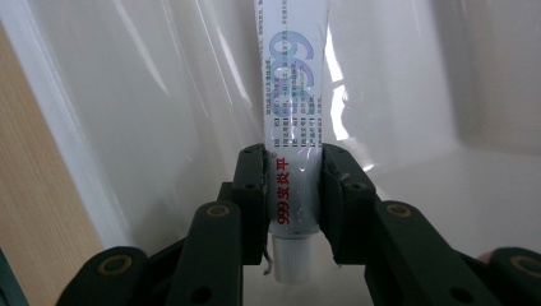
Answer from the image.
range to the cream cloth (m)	no cream cloth visible
the white ointment tube observed depth (m)	0.090
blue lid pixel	not in the image
